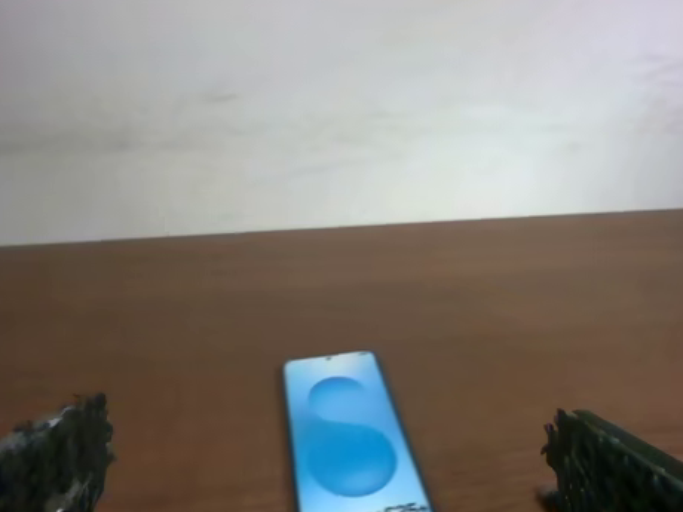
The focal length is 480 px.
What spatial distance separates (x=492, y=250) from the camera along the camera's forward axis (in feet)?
1.923

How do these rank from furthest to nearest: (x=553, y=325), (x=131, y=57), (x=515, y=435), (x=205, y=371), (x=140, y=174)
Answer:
(x=140, y=174) → (x=131, y=57) → (x=553, y=325) → (x=205, y=371) → (x=515, y=435)

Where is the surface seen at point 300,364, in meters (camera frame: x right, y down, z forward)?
(-0.033, 0.087, 0.389)

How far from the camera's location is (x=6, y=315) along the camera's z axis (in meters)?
0.463

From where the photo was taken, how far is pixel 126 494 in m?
0.288

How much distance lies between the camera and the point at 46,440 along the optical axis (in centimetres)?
8.1

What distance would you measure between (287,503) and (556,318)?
30.4 centimetres

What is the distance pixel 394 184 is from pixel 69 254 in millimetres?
414

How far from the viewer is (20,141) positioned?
1.820ft

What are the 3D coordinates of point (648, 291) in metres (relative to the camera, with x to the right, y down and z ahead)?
(0.316, 0.037, 0.494)

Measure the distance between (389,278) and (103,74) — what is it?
391 mm

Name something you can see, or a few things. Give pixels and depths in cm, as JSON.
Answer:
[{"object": "phone", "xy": [351, 445], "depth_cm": 31.7}]

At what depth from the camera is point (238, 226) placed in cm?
63.4

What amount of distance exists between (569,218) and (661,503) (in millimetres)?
664

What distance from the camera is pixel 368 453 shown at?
0.311 meters

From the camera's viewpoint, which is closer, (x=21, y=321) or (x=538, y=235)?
(x=21, y=321)

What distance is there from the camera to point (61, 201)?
1.937 ft

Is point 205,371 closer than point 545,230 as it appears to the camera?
Yes
